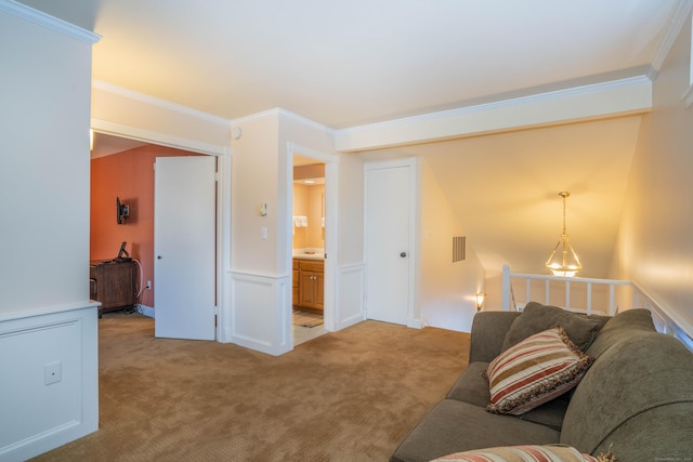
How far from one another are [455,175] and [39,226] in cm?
395

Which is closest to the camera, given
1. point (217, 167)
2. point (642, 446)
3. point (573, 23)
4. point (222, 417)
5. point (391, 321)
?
point (642, 446)

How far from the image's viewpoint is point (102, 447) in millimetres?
2029

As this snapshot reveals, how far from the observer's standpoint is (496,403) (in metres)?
1.59

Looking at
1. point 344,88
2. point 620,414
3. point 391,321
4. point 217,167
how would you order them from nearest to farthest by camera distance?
point 620,414, point 344,88, point 217,167, point 391,321

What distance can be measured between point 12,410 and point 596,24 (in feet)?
12.2

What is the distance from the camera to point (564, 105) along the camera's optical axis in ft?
9.53

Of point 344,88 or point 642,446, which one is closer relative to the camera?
point 642,446

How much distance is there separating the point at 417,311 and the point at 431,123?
2210mm

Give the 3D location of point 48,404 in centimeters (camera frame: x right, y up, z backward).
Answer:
(-166, -96, -201)

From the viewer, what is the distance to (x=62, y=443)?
2.04m

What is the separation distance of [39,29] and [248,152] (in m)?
1.89

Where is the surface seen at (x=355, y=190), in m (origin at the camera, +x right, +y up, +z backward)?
(0.12, 0.51, -4.57)

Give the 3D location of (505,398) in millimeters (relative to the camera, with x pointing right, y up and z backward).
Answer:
(693, -733, -1574)

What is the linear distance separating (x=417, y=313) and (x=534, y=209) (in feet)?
6.36

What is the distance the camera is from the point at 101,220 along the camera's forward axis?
5785mm

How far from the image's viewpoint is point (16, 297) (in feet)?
6.28

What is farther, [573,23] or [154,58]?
[154,58]

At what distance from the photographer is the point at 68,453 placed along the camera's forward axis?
6.47 feet

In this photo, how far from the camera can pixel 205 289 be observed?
3.90 meters

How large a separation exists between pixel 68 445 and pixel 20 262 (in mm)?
1069

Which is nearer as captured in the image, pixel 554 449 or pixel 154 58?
pixel 554 449

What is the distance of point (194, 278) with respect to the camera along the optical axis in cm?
393
